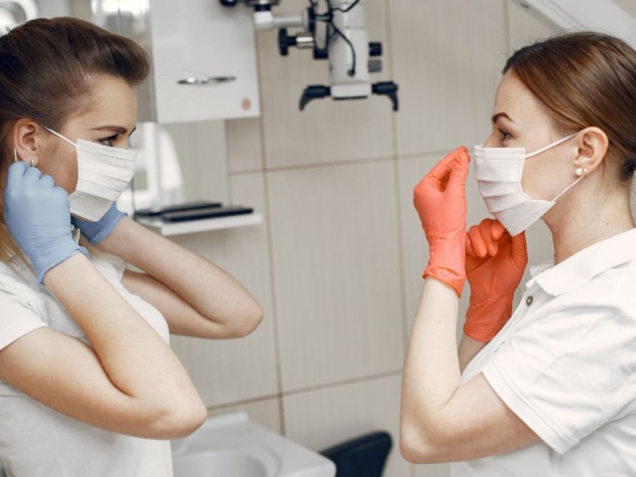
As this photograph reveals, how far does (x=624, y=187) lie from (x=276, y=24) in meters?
0.89

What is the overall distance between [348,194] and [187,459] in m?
0.78

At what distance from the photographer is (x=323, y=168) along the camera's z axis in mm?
2123

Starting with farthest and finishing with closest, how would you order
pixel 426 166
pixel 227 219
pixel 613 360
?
1. pixel 426 166
2. pixel 227 219
3. pixel 613 360

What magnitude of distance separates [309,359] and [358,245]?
323 millimetres

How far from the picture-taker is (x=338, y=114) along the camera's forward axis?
83.7 inches

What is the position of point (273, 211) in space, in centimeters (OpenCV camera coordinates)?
(-11, -7, 208)

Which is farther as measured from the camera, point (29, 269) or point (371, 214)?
point (371, 214)

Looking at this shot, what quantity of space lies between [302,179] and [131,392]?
1.08m

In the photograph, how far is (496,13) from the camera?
7.47 feet

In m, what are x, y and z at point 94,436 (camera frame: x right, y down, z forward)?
(-0.32, 0.29, 1.21)

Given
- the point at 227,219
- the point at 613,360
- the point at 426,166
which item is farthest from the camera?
the point at 426,166

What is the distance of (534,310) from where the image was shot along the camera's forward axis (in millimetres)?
1228

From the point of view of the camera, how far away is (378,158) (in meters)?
2.19

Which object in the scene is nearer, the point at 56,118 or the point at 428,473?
the point at 56,118

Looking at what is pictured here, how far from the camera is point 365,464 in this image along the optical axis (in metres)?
2.19

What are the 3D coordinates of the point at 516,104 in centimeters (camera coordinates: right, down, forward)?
(30, -20, 125)

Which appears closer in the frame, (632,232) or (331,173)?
(632,232)

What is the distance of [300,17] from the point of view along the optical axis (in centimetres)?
184

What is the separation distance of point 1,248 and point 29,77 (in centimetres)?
25

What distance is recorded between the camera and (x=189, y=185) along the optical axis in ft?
6.41

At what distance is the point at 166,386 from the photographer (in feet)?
3.69

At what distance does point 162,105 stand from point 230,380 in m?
0.71
